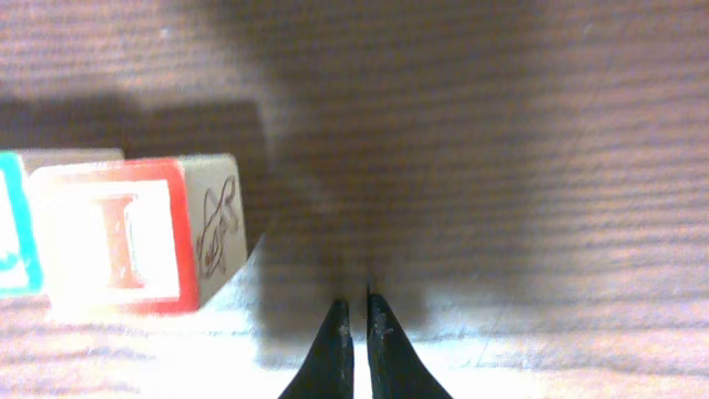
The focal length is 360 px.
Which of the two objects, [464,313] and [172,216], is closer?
[172,216]

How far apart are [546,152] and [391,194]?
42 millimetres

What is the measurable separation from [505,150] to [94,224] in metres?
0.094

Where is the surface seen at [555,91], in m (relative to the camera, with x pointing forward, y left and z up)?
(0.091, -0.052, 0.027)

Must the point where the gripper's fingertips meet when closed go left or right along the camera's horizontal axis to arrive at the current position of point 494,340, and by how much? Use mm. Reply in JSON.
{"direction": "right", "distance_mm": 40}

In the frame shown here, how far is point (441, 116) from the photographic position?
9.3cm

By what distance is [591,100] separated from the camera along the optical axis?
0.091 meters

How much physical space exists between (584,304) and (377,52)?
8.8 cm

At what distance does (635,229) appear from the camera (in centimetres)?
9.5

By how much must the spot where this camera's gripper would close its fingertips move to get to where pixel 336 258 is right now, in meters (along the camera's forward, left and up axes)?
(0.004, 0.004, 0.018)

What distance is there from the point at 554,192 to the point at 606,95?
0.027 metres

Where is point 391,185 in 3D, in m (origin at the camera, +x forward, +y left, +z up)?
(0.095, -0.011, 0.003)

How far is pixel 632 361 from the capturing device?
10.0 centimetres

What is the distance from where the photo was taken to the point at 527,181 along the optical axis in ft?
0.309

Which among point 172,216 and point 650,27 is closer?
point 172,216

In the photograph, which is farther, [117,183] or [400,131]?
[400,131]

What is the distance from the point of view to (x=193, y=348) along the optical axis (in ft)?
0.338

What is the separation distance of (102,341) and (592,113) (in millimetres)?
149

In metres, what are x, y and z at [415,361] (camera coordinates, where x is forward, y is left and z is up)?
(0.064, -0.012, -0.030)

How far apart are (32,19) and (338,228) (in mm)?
96

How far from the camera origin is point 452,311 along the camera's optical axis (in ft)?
0.326

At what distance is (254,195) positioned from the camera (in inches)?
3.81

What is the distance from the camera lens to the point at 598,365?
0.100 meters

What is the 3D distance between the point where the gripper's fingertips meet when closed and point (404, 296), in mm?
17
